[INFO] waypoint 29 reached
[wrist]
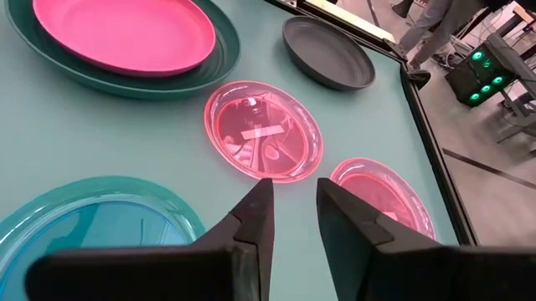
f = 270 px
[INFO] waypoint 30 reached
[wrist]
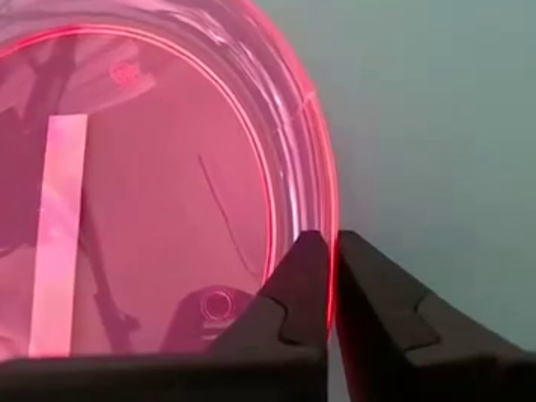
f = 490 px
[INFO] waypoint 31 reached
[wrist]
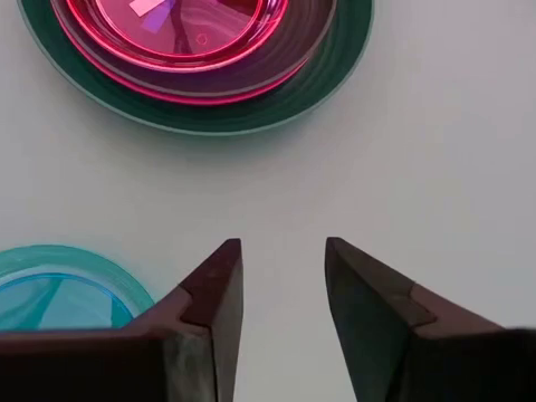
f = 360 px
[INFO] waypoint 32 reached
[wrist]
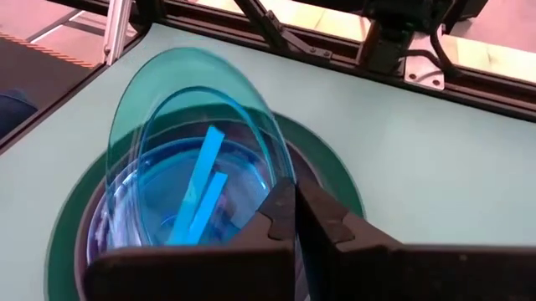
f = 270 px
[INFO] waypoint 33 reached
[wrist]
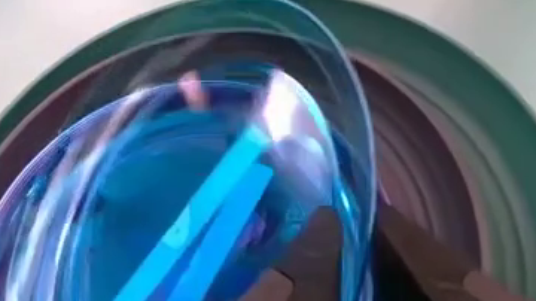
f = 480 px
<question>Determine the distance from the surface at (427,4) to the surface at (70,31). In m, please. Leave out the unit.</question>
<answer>0.226</answer>
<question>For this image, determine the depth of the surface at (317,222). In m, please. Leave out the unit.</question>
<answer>0.095</answer>
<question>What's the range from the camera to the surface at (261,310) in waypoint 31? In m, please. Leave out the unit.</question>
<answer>0.254</answer>
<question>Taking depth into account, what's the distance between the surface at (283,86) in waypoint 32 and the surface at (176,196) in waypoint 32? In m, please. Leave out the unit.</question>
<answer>0.271</answer>
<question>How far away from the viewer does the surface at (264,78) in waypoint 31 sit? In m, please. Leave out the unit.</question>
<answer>0.259</answer>
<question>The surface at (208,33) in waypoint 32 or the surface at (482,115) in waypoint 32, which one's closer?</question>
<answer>surface at (482,115) in waypoint 32</answer>
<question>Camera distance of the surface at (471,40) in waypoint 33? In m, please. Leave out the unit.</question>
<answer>0.283</answer>
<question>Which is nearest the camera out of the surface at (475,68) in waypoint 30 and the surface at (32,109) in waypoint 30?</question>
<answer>surface at (475,68) in waypoint 30</answer>
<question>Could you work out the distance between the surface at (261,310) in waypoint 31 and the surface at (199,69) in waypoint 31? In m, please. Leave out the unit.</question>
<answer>0.172</answer>
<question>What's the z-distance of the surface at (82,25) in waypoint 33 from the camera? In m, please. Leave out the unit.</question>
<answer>0.319</answer>
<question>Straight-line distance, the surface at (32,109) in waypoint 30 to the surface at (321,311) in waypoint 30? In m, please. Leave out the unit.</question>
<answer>0.126</answer>
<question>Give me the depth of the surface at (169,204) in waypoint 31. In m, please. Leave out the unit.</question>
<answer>0.256</answer>
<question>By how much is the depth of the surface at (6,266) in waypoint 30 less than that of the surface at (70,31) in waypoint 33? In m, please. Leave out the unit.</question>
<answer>0.167</answer>
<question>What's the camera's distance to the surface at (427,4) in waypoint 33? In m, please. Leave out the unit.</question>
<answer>0.302</answer>
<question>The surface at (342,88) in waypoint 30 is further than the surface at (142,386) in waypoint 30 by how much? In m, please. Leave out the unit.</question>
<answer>0.098</answer>
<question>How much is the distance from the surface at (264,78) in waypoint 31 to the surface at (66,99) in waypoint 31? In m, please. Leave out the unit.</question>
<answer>0.145</answer>
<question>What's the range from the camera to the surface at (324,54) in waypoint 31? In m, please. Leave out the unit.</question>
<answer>0.281</answer>
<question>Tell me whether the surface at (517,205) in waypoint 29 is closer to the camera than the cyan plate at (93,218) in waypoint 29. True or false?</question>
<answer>false</answer>
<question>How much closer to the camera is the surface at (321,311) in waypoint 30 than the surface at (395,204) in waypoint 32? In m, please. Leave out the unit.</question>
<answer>0.205</answer>
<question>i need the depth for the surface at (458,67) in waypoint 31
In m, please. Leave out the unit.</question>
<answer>0.338</answer>
